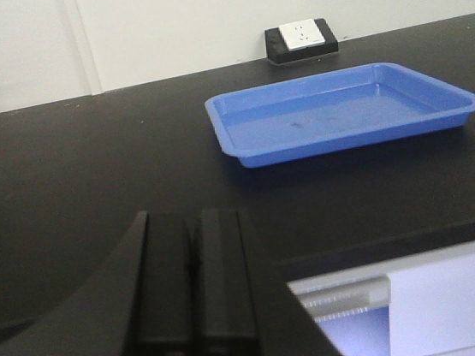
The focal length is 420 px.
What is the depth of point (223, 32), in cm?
101.3
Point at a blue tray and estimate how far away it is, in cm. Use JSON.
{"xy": [299, 118], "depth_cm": 64.9}
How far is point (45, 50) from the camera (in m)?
0.984
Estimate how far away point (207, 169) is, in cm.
55.1
